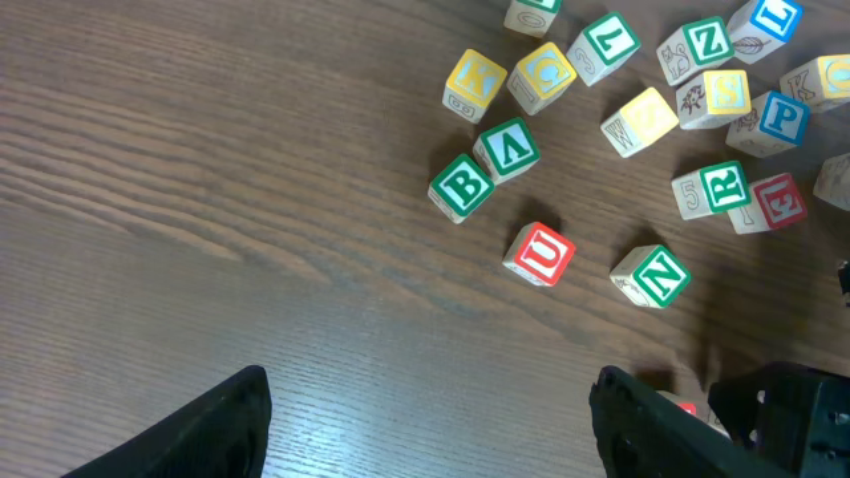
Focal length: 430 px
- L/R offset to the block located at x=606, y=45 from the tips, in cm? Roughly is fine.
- 12 centimetres to the right
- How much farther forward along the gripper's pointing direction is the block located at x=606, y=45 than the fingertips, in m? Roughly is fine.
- 0.24 metres
